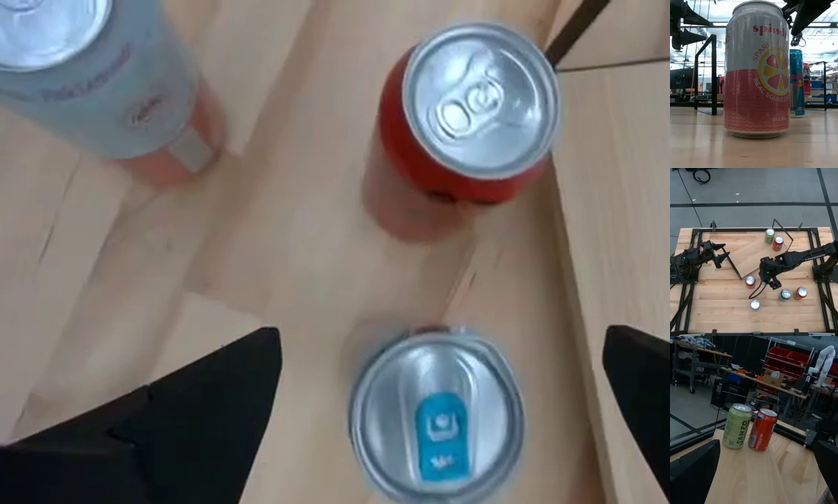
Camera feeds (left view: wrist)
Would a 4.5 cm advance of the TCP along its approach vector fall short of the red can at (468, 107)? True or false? True.
